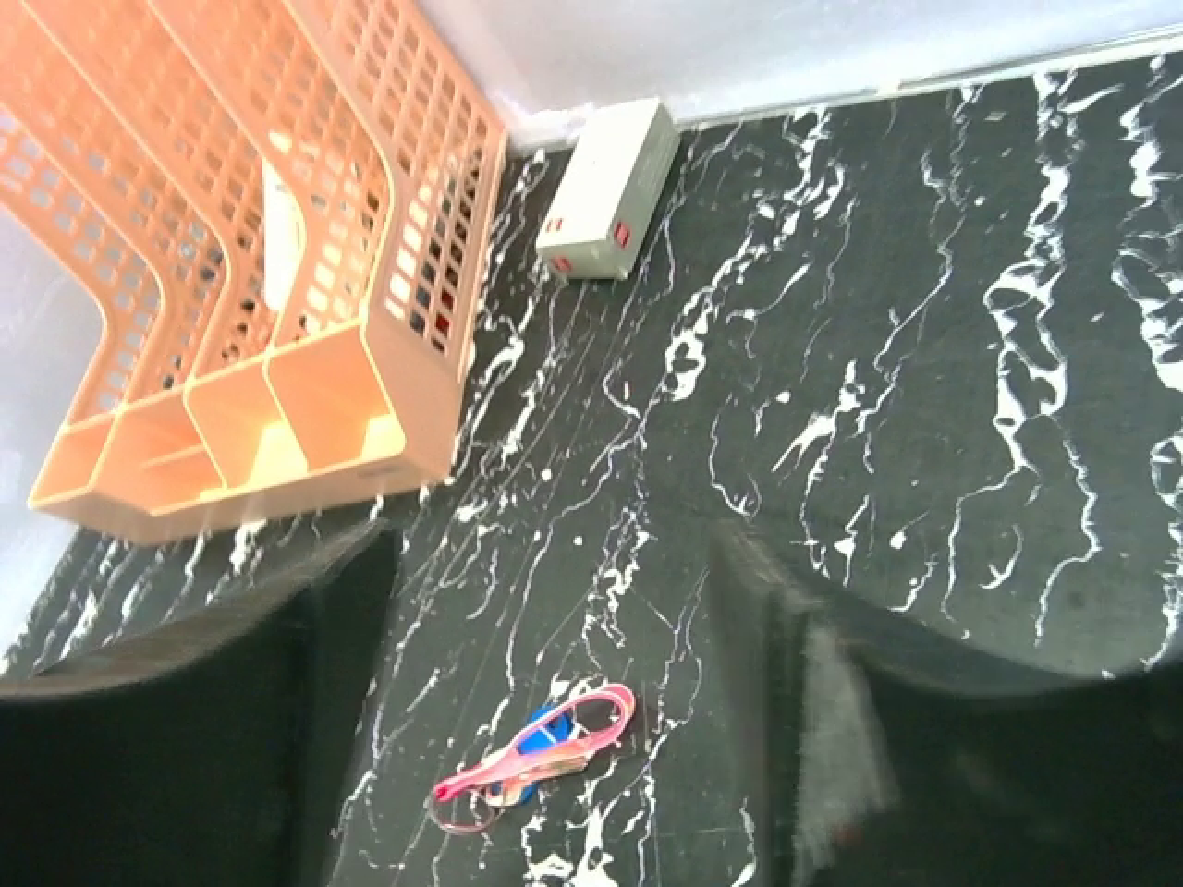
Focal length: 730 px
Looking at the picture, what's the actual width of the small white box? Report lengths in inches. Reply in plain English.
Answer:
Around 2.4 inches, I'd say.
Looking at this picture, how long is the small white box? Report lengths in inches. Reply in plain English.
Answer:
4.8 inches, roughly.
